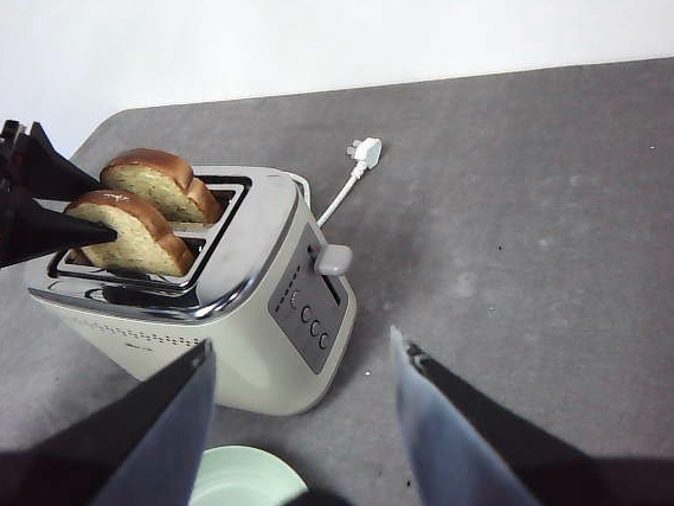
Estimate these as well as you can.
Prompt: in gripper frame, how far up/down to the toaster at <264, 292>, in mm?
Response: Move the gripper 95 mm down.

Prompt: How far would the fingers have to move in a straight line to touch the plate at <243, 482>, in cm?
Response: Something like 38 cm.

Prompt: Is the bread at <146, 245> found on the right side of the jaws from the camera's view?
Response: nope

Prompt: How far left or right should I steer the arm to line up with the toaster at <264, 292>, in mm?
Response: My estimate is 29 mm to the left.

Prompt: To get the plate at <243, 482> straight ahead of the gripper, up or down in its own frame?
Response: For pointing at the plate at <243, 482>, the required vertical shift in the gripper's own frame is down.

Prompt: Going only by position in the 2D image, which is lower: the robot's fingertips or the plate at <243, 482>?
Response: The plate at <243, 482> is lower in the 2D image.

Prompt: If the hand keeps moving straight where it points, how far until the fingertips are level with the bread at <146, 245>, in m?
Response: 0.27 m more.

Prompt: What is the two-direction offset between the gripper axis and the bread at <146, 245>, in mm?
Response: It's 122 mm to the left and 73 mm down.

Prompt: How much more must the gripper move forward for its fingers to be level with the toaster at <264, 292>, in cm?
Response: Approximately 23 cm.

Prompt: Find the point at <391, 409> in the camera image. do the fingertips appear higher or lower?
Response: In the camera image, the fingertips appear higher than the point at <391, 409>.

